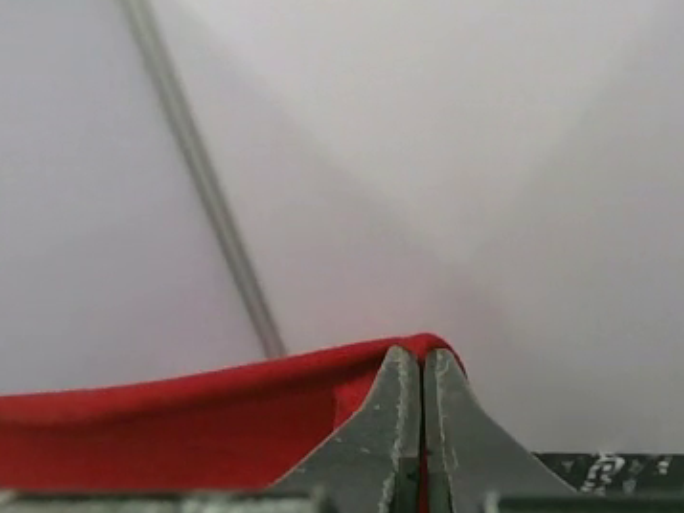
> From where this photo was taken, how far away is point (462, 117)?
96.0 cm.
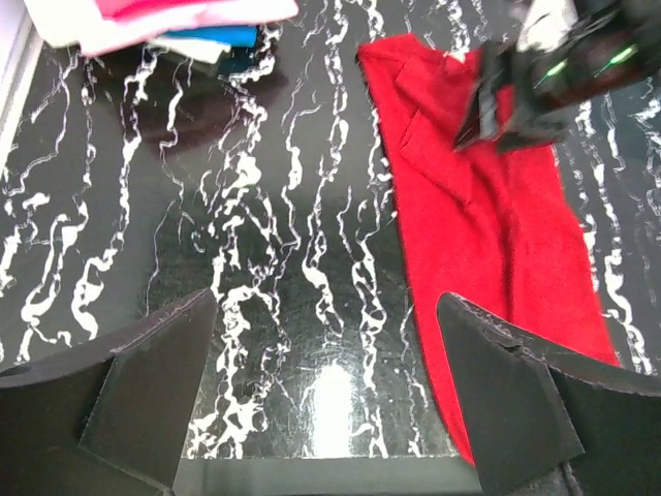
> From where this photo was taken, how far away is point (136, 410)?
9.1 cm.
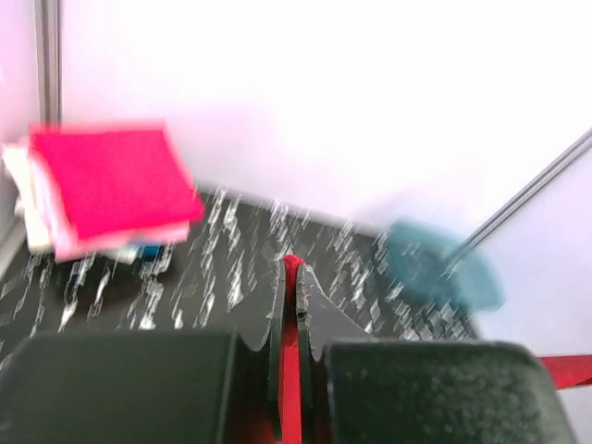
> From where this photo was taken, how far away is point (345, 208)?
104.1 cm.
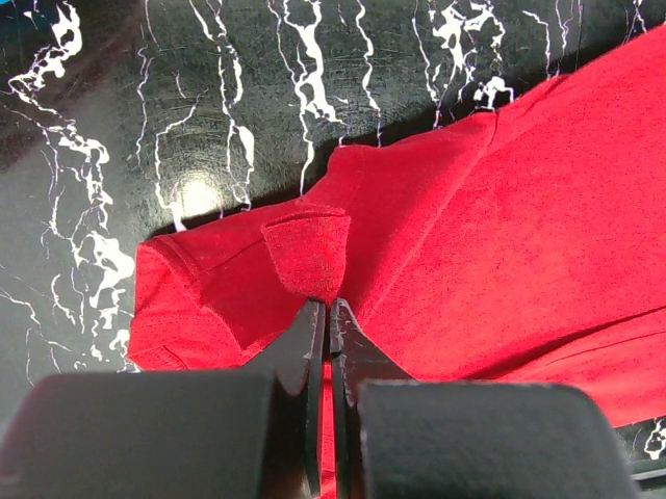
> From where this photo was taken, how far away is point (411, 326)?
32.3 cm.
